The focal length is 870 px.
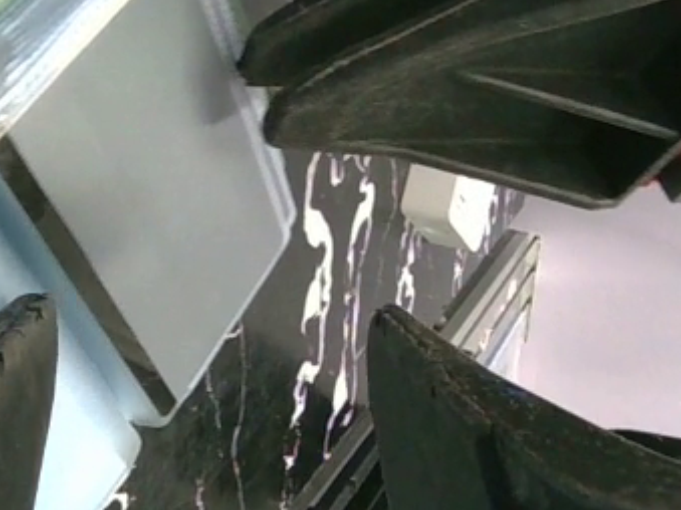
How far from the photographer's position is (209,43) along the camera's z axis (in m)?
0.164

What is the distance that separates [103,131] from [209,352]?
0.069 m

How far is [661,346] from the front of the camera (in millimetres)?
706

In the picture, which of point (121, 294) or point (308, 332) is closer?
point (121, 294)

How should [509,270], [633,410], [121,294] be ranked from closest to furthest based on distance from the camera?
1. [121,294]
2. [509,270]
3. [633,410]

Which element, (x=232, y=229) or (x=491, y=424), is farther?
(x=232, y=229)

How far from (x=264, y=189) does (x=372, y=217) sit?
0.508 feet

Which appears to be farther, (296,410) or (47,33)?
(296,410)

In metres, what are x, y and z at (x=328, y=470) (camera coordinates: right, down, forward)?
(-0.006, 0.088, 0.363)

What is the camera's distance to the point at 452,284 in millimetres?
501

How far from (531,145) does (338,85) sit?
52mm

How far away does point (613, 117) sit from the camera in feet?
0.580

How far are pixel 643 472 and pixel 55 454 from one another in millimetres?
118

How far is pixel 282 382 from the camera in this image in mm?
296

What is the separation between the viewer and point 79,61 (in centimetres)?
13.4

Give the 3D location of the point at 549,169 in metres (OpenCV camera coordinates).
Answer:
(0.044, -0.018, 0.192)

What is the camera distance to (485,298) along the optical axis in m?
0.607

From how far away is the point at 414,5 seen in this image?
6.69 inches

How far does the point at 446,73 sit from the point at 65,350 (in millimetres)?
88

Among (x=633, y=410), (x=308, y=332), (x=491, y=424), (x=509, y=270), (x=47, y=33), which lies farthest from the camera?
(x=633, y=410)

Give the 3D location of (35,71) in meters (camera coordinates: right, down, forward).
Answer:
(-0.047, -0.028, 0.128)

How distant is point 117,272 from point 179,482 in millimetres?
101

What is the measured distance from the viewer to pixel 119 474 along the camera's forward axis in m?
0.188
